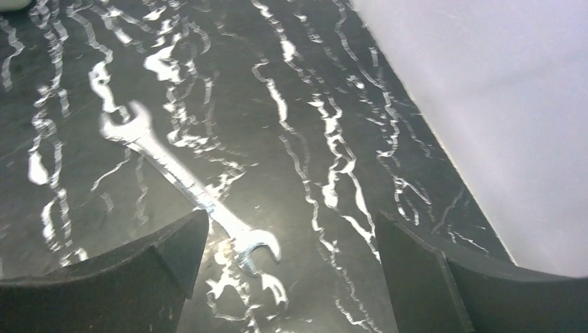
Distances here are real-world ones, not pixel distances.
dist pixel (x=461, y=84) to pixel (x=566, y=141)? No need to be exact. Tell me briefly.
That's roughly 10 centimeters.
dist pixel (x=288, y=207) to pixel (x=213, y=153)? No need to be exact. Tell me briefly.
That's roughly 8 centimeters.
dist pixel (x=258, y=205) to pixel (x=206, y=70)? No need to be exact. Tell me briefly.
That's roughly 14 centimeters.
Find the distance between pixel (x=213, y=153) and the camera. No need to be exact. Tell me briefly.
The depth is 25 centimeters.
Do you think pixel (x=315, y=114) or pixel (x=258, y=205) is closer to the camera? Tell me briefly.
pixel (x=258, y=205)
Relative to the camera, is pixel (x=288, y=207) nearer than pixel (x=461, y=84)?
yes
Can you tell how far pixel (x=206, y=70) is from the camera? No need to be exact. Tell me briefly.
Looks like 28 centimeters.
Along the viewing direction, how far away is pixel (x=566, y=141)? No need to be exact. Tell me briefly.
It's roughly 24 centimeters from the lens.
